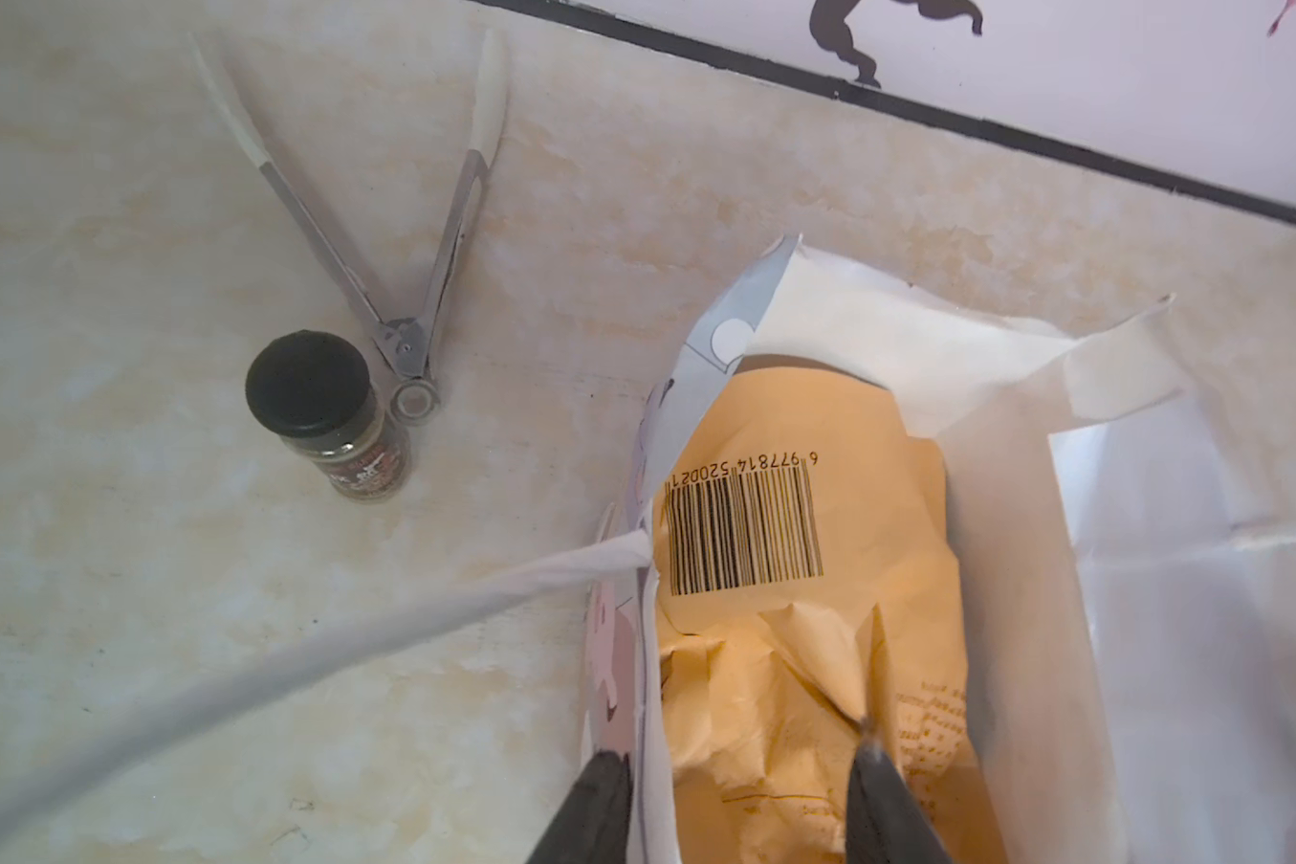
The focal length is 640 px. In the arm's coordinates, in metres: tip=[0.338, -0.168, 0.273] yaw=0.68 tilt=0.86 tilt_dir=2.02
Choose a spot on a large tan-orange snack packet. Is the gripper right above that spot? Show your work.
Large tan-orange snack packet: at (808, 564)
Going straight down, the gripper lands at: (595, 717)
Gap right in the image ≈ 0.040 m
Gap up in the image ≈ 0.043 m
Image right, in the arm's axes = (cos(yaw), sin(yaw)) = (cos(0.68), sin(0.68)) = (0.778, 0.629)
Image up, in the arm's axes = (-sin(yaw), cos(yaw)) = (-0.629, 0.778)
Move = gap right · image right + gap up · image up = 0.040 · (0.778, 0.629) + 0.043 · (-0.629, 0.778) = (0.004, 0.059) m
Goal = tip + move = (0.338, -0.168) + (0.004, 0.059) = (0.342, -0.109) m
Distance to move = √(0.004² + 0.059²) = 0.059 m
Lined up (within 0.02 m)? 0.059 ≥ 0.02, so no
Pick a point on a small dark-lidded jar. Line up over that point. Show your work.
Small dark-lidded jar: at (311, 397)
Going straight down, the gripper lands at: (595, 717)
Gap right in the image ≈ -0.121 m
Gap up in the image ≈ 0.111 m
Image right, in the arm's axes = (cos(yaw), sin(yaw)) = (cos(0.68), sin(0.68)) = (0.778, 0.629)
Image up, in the arm's axes = (-sin(yaw), cos(yaw)) = (-0.629, 0.778)
Move = gap right · image right + gap up · image up = -0.121 · (0.778, 0.629) + 0.111 · (-0.629, 0.778) = (-0.164, 0.010) m
Goal = tip + move = (0.338, -0.168) + (-0.164, 0.010) = (0.174, -0.158) m
Distance to move = √((-0.164)² + 0.010²) = 0.164 m
Lined up already (within 0.02 m)? 0.164 ≥ 0.02, so no
